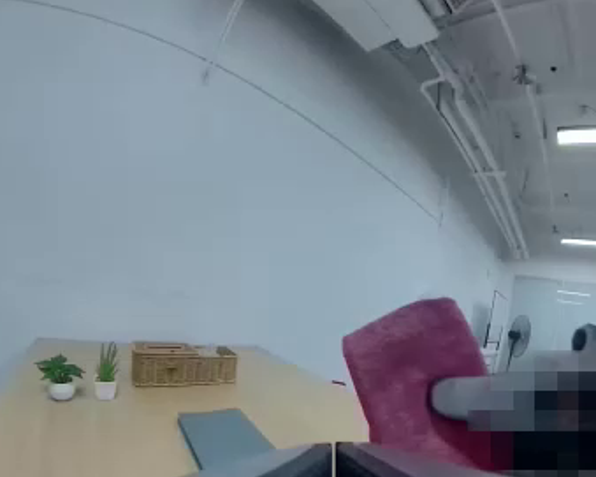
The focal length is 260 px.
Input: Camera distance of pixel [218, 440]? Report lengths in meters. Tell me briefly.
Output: 0.39 metres from the camera.
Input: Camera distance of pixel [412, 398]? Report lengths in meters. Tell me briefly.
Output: 0.14 metres from the camera.
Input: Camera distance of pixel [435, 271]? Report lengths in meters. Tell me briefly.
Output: 2.55 metres from the camera.
